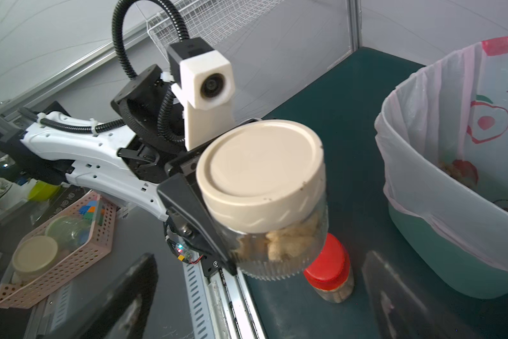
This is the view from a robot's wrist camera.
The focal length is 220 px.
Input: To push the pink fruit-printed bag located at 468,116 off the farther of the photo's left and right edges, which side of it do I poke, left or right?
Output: right
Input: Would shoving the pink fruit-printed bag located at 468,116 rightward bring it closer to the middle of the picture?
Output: no
